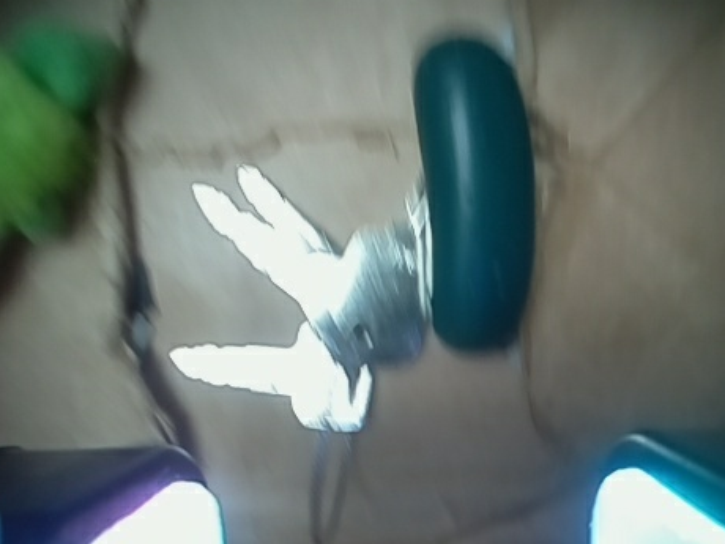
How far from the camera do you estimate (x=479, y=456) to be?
132mm

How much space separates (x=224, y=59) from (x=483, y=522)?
5.42 inches

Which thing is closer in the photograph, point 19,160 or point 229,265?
point 19,160

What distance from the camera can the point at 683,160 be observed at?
122mm

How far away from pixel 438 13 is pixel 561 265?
69 mm

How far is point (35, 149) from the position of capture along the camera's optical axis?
112 millimetres

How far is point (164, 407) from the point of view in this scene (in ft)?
0.45

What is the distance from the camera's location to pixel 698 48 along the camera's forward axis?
11.9cm

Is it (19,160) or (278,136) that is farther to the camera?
(278,136)

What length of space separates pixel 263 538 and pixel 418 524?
0.04 metres

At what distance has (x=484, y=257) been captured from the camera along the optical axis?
0.11 metres

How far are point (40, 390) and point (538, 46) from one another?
0.16 meters

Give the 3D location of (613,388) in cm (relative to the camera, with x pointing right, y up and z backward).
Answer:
(6.4, -2.9, -12.7)

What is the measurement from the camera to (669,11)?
11.9cm

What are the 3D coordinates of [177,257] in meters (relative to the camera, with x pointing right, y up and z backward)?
(-0.048, 0.004, -0.137)

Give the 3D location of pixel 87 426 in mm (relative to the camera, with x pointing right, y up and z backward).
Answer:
(-73, -41, -136)

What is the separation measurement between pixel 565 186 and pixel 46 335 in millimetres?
139

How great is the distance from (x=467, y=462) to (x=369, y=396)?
3.1 centimetres

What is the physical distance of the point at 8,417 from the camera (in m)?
0.14

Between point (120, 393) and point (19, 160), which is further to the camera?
point (120, 393)

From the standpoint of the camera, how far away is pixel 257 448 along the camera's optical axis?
0.448ft
